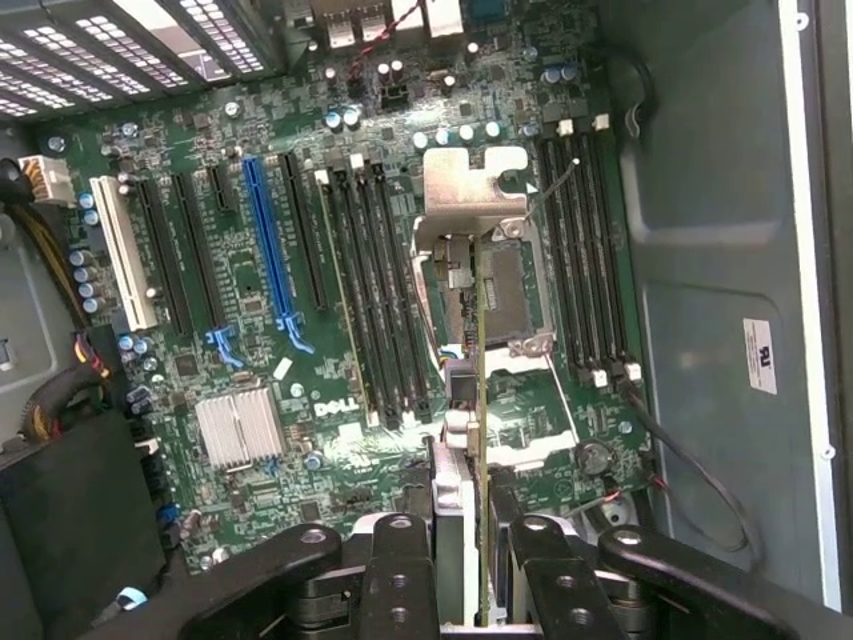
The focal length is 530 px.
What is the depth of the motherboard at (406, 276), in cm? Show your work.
Physical size ≈ 30.8 cm
Opposite edges: (111, 324), (625, 241)
Size in the image = √((625 - 111)² + (324 - 241)²) = 521 px
Distance = focal length · physical size / size in the image = 530 · 30.8 / 521 = 31.3 cm
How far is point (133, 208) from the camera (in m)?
0.295
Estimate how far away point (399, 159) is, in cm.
29.9
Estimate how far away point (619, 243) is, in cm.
31.1
